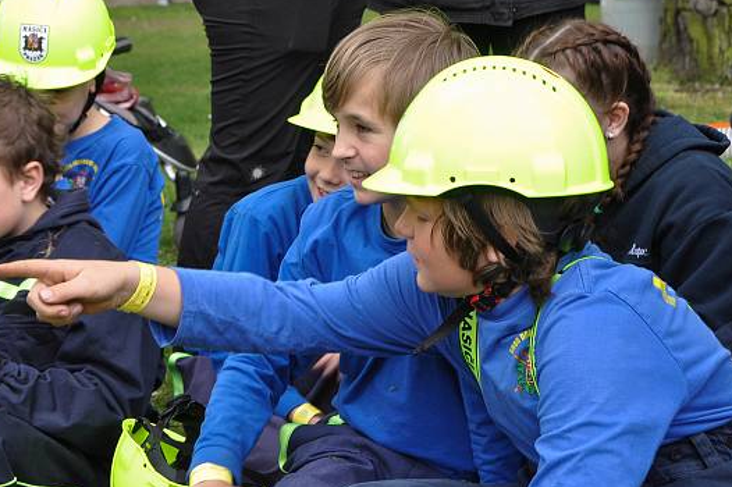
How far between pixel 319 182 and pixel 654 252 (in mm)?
876

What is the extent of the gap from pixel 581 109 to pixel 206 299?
2.68 feet

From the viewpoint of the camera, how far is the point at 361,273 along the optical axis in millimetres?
3356

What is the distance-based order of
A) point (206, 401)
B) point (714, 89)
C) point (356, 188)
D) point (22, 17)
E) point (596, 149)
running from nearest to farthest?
1. point (596, 149)
2. point (356, 188)
3. point (206, 401)
4. point (22, 17)
5. point (714, 89)

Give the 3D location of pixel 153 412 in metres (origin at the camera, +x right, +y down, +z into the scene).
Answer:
(-0.58, 0.46, 3.97)

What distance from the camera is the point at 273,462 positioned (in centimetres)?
369

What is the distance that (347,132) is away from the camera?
11.3 feet

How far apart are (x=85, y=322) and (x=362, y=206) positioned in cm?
75

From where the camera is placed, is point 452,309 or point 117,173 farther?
point 117,173

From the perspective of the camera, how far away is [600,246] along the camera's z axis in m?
3.74

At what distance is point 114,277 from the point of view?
2.70 metres

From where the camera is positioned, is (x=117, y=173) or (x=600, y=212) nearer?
(x=600, y=212)

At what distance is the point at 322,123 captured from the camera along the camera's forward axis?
3810 millimetres

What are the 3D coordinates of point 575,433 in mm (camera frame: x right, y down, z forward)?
(368, 335, 2575)

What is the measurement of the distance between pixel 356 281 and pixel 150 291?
0.51m

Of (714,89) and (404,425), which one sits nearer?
(404,425)

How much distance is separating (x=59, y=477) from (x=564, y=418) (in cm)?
147

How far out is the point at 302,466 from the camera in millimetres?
3328

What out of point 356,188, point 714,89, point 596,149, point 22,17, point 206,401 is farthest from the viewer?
point 714,89

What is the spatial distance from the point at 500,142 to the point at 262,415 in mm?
1101

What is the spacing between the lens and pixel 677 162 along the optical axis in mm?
3680

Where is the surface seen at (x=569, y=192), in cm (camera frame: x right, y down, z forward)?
(37, -9, 270)

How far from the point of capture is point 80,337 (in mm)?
3590
